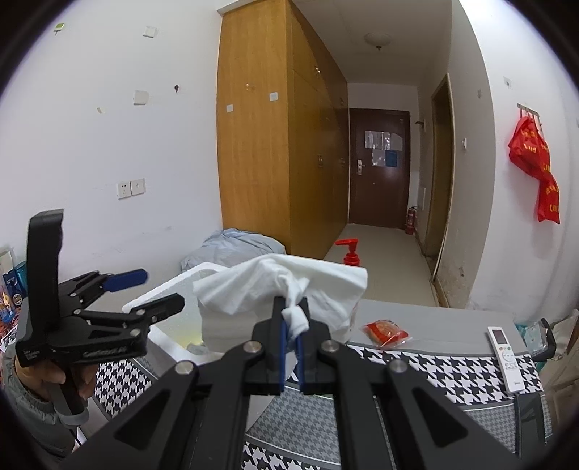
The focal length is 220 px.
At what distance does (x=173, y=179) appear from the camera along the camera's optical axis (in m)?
1.214

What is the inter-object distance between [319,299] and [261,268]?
39 mm

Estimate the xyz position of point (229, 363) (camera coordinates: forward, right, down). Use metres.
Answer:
(0.069, -0.022, 0.042)

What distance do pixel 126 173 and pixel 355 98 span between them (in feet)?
11.904

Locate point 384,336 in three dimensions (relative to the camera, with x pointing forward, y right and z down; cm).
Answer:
(36.6, 17.7, 17.0)

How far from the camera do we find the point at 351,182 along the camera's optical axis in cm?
361.6

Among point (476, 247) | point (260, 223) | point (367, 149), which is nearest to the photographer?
point (476, 247)

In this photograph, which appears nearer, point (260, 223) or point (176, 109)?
point (176, 109)

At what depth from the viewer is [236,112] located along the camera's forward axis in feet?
4.447

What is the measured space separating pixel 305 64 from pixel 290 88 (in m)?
0.484

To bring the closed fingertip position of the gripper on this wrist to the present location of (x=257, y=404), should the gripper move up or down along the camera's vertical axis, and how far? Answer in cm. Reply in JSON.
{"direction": "down", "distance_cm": 16.9}

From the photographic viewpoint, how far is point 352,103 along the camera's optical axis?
122.70 inches

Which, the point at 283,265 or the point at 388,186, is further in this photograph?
the point at 388,186

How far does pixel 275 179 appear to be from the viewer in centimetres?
143.7

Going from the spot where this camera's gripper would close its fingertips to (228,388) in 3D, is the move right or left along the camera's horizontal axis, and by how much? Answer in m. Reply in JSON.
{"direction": "left", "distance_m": 0.020}

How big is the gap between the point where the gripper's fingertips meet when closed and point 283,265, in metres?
0.026

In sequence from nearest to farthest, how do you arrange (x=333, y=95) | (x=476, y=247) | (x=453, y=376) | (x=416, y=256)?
1. (x=453, y=376)
2. (x=476, y=247)
3. (x=333, y=95)
4. (x=416, y=256)

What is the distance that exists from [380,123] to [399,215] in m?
1.614

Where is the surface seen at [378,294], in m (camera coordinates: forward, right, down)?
(1.814, 0.781, 0.422)

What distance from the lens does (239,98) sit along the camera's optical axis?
1.307m

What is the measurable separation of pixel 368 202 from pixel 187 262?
3170 millimetres

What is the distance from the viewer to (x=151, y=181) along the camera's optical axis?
3.484 ft

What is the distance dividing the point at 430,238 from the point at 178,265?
8.893 feet

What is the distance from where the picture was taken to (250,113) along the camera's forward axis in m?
1.321

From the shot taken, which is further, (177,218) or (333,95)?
(333,95)

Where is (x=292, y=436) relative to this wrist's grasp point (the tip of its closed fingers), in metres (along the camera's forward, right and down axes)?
(0.086, 0.002, 0.219)

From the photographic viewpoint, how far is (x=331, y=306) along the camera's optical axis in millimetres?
124
